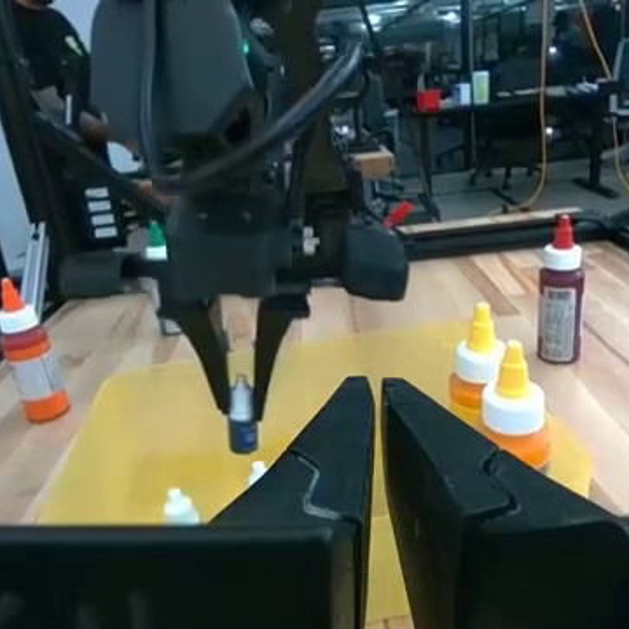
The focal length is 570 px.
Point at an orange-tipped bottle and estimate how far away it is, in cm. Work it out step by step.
Pixel: (514, 404)
Edge pixels: (483, 411), (544, 403)
Size in the image = √((544 - 483)² + (411 - 403)²) = 62 px
True size ≈ 2.6 cm
Distance from the camera = focal length · true size / size in the image = 570 · 2.6 / 62 = 23.9 cm
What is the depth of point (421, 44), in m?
3.693
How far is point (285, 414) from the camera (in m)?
0.415
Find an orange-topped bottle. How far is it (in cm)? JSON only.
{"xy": [479, 352], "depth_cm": 29.4}
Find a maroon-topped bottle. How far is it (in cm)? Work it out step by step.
Pixel: (561, 273)
Edge pixels: (559, 362), (563, 216)
Size in the image = √((563 - 559)² + (362 - 216)²) = 146 px
True size ≈ 11.9 cm
Distance from the camera = focal length · true size / size in the image = 570 · 11.9 / 146 = 46.5 cm
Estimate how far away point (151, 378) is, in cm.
38.8
